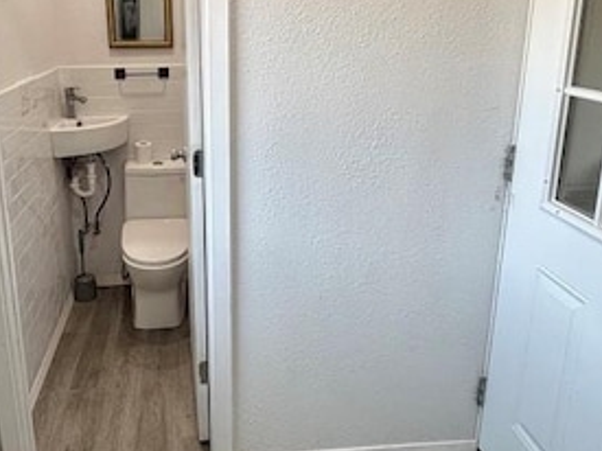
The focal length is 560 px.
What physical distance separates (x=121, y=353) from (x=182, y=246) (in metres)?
0.55

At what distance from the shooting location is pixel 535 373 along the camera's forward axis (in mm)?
1704

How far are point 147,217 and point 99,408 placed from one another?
3.10 feet

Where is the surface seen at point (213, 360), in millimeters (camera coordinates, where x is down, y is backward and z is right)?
(403, -1753, -287)

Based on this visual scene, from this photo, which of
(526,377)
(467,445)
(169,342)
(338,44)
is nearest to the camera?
(338,44)

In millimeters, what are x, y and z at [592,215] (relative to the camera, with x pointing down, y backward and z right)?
(-38, -1445, 682)

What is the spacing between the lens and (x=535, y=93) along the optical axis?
1.57m

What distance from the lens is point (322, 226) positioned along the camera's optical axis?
167 cm

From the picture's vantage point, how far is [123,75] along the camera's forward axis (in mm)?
2690

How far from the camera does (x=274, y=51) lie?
1.45 m

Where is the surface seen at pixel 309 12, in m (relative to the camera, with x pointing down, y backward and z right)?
(-0.58, -1.44, 0.01)

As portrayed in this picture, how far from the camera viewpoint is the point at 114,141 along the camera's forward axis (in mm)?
2614

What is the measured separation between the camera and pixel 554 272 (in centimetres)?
158

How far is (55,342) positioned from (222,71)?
1.67 metres

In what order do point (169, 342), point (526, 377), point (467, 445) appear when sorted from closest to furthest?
1. point (526, 377)
2. point (467, 445)
3. point (169, 342)

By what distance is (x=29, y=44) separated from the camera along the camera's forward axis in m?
2.09

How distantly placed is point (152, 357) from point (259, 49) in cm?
156

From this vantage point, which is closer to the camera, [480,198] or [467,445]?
[480,198]

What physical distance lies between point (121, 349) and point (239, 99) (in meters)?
1.51

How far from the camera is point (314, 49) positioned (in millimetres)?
1475

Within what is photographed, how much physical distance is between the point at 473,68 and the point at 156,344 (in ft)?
5.88

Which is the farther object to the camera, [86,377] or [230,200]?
[86,377]
